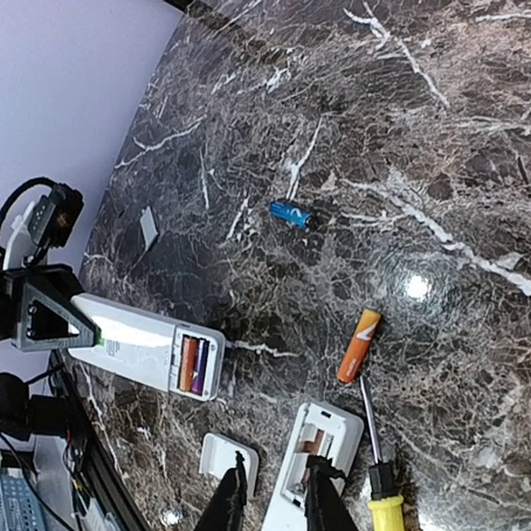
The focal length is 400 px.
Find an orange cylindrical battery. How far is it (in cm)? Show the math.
Position in the image: (357, 351)
Endpoints: (344, 381), (373, 311)
Apparent size = √((373 - 344)² + (381 - 311)²) = 76 px
Real size ≈ 4.3 cm
Distance from the camera = focal length × real size / apparent size = 400 × 4.3 / 76 = 22.6 cm
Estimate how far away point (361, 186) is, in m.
0.251
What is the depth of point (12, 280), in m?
0.283
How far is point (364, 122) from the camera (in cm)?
26.1
